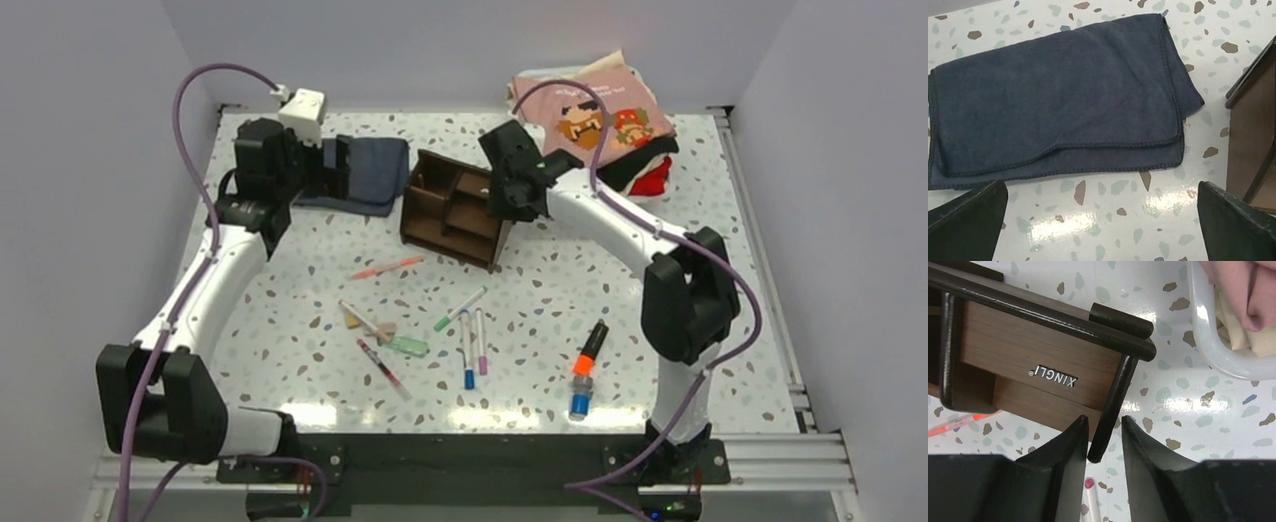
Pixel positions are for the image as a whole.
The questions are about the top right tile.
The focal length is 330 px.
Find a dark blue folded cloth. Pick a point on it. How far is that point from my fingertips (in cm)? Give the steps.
Where the fingertips would meet: pixel (1100, 187), depth ≈ 14.8 cm
Dark blue folded cloth: pixel (1054, 96), depth ≈ 38.8 cm
Forward = object depth - fingertip depth = 38.8 - 14.8 = 24.0 cm
Right of the fingertips ≈ -6.7 cm
Down from the fingertips ≈ -6.8 cm
Distance = √(forward² + right² + down²) = √(24.0² + (-6.7)² + (-6.8)²) = 25.8 cm
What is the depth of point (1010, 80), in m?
0.397
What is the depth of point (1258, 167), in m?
0.265
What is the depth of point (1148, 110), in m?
0.373
